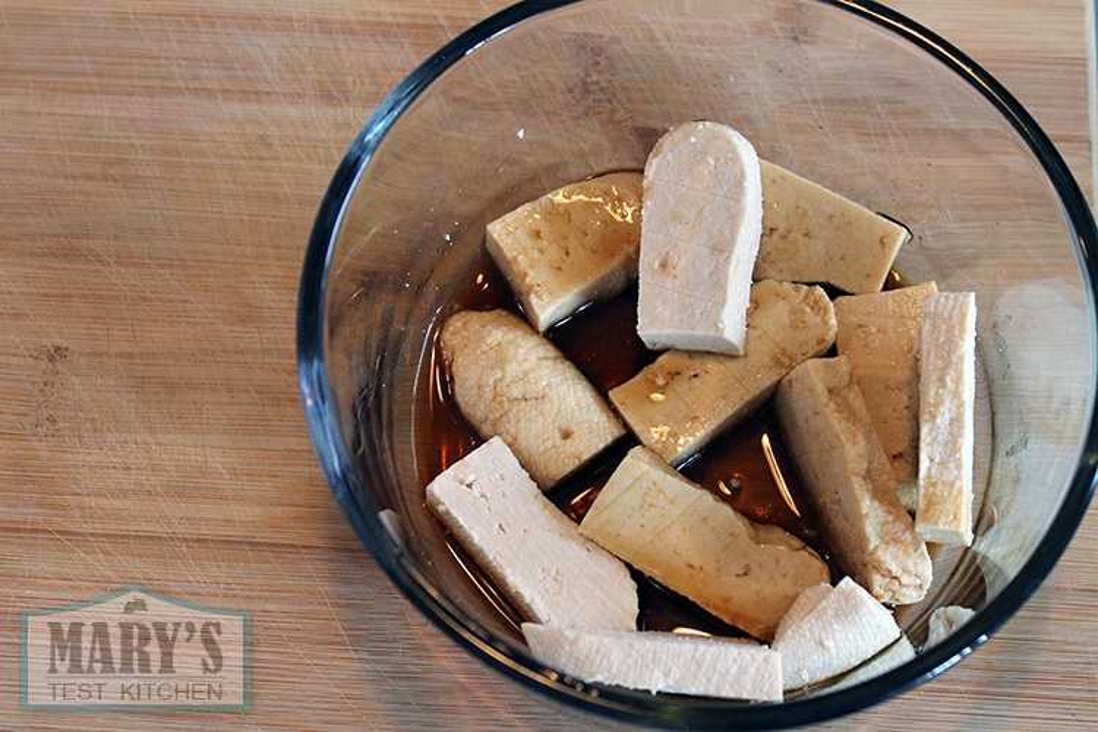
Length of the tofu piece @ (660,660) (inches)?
2.4 inches
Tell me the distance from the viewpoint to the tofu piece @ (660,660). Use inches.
12.0 inches
